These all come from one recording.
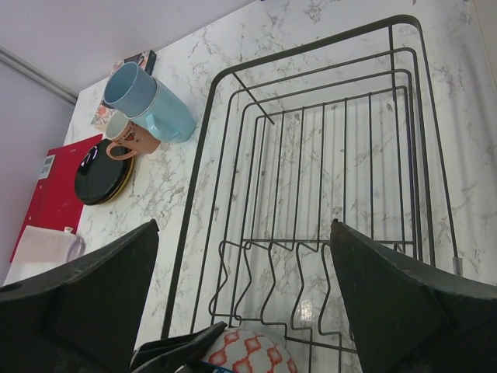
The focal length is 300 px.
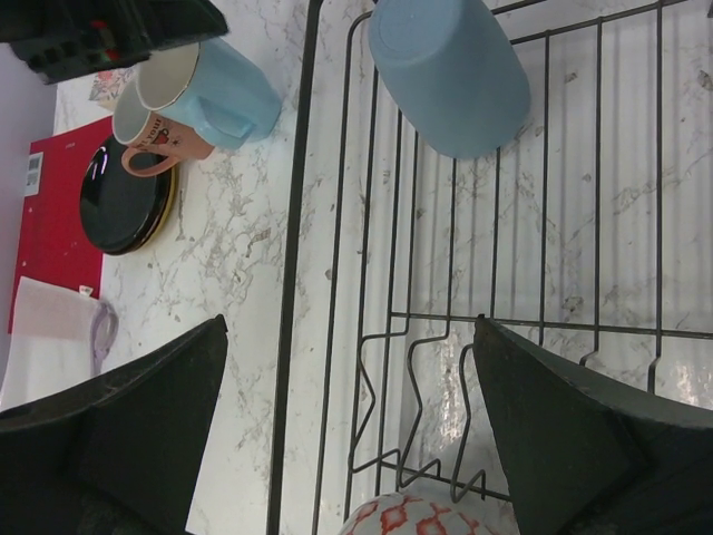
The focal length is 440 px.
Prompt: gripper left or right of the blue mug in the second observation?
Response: right

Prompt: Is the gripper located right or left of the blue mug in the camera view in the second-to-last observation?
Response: right

